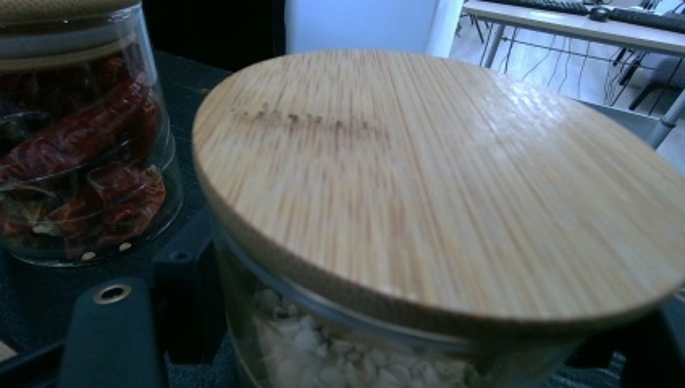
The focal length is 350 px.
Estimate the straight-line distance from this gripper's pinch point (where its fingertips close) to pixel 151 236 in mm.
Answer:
86

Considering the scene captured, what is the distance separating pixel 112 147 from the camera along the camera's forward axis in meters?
0.11

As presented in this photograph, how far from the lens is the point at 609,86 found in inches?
102.31

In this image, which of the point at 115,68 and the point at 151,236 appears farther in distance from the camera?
the point at 151,236

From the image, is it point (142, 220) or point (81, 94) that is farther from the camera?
point (142, 220)

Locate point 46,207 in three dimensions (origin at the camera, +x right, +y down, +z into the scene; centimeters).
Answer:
(-9.2, 0.4, 10.9)

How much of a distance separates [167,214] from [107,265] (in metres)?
0.03

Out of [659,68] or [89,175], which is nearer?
[89,175]

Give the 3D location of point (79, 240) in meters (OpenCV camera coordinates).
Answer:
(-0.089, 0.016, 0.119)

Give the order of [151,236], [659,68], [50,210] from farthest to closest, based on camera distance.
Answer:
[659,68]
[151,236]
[50,210]

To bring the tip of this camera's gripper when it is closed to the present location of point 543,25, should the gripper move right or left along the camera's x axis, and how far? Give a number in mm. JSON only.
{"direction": "right", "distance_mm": 656}

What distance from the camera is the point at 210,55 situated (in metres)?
1.40

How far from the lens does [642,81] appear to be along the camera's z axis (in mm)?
2660

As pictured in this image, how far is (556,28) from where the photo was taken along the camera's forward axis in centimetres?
113.7

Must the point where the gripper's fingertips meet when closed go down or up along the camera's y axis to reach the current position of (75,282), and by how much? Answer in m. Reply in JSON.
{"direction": "down", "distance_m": 0.024}

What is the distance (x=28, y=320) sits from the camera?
0.11 metres

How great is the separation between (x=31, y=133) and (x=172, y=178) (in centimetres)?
4.8

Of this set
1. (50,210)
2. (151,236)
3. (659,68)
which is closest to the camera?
(50,210)

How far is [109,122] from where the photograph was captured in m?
0.11

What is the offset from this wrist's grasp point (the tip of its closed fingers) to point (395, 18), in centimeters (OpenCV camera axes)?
(22.3, -76.7, 140.9)

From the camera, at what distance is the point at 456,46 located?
10.961 feet

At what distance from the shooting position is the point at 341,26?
5.352ft

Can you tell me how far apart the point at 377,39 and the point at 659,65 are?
236.9 centimetres

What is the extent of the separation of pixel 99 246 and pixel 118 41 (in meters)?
0.07

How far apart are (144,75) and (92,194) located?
1.68 inches

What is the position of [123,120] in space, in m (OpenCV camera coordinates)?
(-0.070, -0.023, 0.112)
